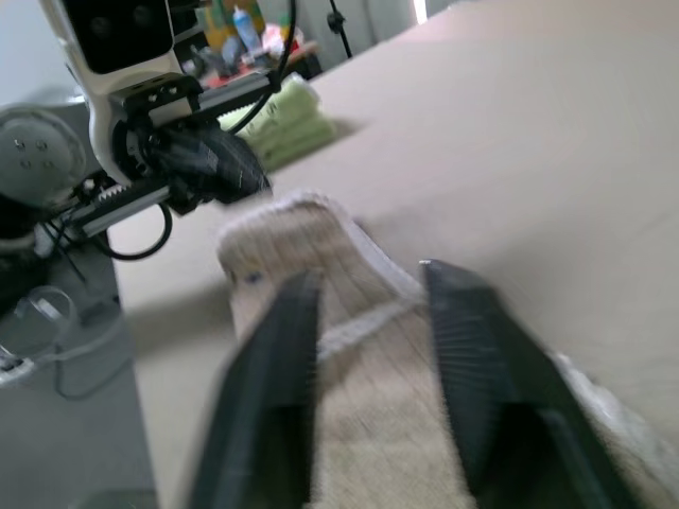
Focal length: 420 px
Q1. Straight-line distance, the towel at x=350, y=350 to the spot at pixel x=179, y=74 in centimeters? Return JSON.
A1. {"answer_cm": 16.3}

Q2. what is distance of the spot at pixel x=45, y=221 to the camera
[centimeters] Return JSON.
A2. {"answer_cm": 30.2}

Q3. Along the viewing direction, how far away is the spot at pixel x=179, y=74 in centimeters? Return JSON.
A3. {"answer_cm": 20.1}

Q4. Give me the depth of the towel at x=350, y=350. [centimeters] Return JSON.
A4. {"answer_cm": 22.4}

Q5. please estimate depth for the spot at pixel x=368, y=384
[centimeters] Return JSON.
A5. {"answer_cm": 20.4}

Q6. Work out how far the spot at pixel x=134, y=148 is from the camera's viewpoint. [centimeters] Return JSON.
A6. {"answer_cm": 20.2}

